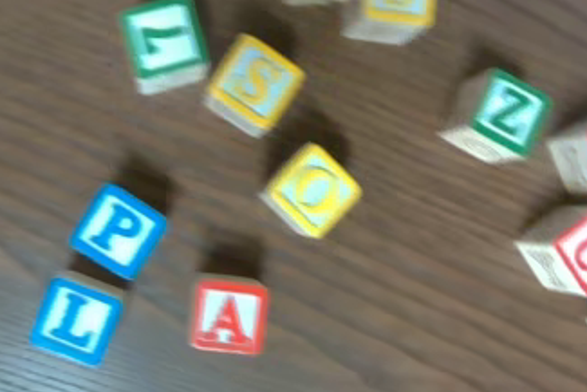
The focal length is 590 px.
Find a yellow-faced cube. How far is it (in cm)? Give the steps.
Pixel: (309, 196)
Endpoints: (285, 221), (339, 162)
Size in the image = √((339 - 285)² + (221 - 162)²) = 80 px
Actual size ≈ 3.3 cm
Distance from the camera = focal length · actual size / size in the image = 590 · 3.3 / 80 = 24.3 cm
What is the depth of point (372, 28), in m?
0.26
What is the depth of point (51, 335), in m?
0.24
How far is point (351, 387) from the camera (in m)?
0.28
